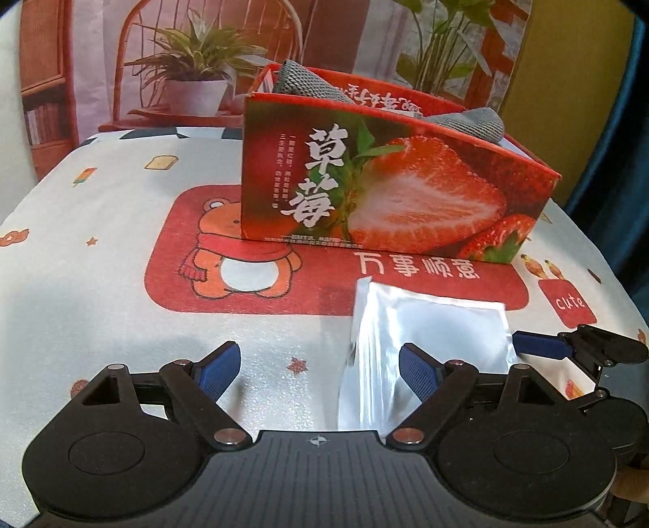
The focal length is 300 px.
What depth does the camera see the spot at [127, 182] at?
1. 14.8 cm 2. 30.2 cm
2
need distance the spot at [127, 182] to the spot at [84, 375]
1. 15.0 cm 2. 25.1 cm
2
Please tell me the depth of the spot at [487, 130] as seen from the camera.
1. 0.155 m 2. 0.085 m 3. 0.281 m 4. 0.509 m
3
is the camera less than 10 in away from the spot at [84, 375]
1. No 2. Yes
2
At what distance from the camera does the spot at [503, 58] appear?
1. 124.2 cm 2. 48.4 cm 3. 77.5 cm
2
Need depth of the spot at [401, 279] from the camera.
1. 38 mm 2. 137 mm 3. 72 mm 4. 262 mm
4
